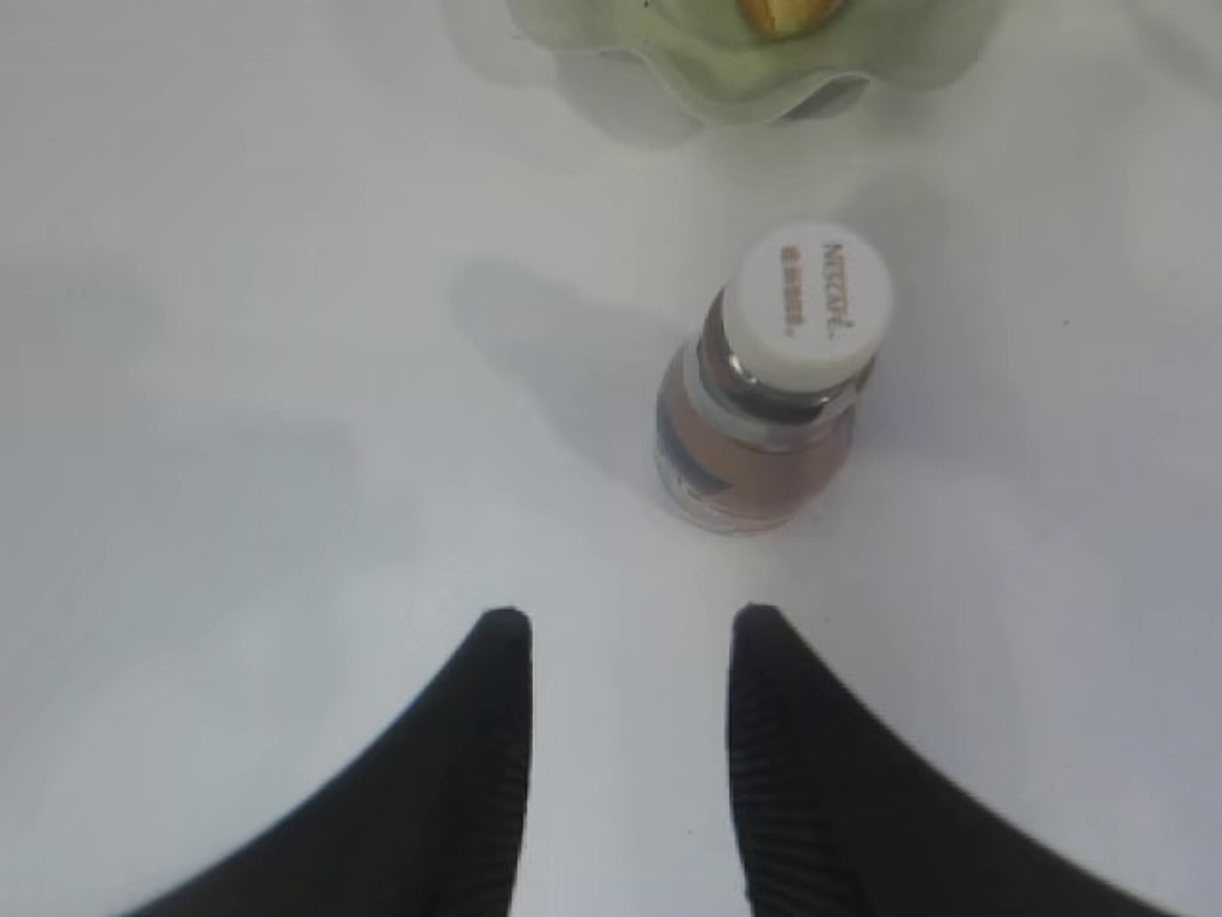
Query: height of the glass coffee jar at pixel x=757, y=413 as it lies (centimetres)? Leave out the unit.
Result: 17
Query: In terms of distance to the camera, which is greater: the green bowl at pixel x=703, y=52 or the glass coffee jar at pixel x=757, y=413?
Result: green bowl
